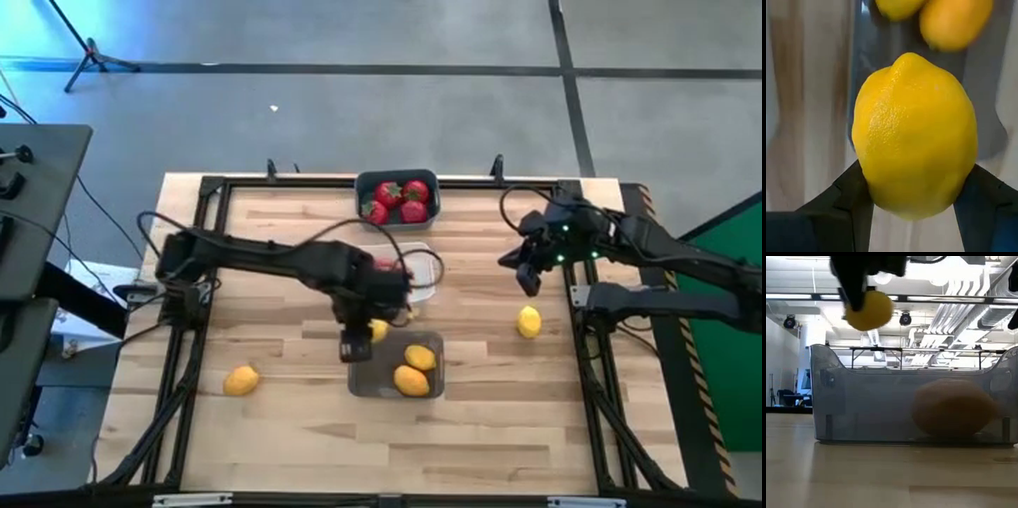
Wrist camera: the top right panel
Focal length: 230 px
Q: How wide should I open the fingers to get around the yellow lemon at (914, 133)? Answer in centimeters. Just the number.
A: 4.4
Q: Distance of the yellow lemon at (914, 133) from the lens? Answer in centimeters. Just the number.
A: 7.4
